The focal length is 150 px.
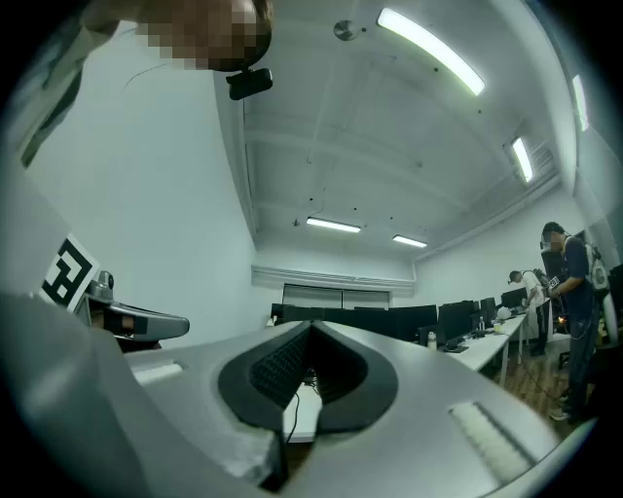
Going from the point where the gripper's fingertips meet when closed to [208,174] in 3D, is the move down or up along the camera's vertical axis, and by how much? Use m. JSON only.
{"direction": "up", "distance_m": 0.687}

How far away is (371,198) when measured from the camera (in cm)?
301.2

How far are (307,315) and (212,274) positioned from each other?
1.104m

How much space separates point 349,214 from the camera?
11.519 feet

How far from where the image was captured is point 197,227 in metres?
1.020

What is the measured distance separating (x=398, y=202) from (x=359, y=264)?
2.030 meters

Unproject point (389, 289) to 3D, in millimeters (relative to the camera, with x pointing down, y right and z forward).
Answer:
(1293, 2489, 4273)

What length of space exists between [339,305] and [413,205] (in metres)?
3.342

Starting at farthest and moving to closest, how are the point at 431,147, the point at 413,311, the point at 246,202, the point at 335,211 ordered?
1. the point at 335,211
2. the point at 246,202
3. the point at 431,147
4. the point at 413,311

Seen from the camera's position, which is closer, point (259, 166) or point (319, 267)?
point (259, 166)

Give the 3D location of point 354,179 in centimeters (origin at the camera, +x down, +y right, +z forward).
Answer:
(-134.0, 83.5, 262.7)

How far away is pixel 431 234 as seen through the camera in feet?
12.570

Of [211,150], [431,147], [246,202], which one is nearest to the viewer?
[211,150]

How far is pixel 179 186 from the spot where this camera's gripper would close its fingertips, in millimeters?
1125

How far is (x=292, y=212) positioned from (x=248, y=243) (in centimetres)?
127.5

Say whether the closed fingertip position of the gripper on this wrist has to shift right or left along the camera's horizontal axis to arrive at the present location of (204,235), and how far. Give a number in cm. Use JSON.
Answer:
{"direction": "left", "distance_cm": 96.3}

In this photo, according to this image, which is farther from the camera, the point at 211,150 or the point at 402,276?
the point at 402,276

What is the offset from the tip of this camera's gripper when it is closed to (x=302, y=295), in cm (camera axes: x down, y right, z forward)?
(127.0, -25.6, 396.6)

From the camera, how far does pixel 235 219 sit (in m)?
1.917

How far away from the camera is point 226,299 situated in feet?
6.114

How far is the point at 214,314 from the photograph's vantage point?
1.487 metres

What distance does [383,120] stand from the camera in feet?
5.265

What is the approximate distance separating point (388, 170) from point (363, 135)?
757 millimetres

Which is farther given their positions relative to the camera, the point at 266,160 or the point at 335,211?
the point at 335,211

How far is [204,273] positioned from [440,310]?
7.129ft

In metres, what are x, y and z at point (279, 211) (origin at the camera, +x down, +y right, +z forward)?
(-0.909, -0.771, 3.485)

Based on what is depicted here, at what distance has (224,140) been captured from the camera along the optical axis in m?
1.474
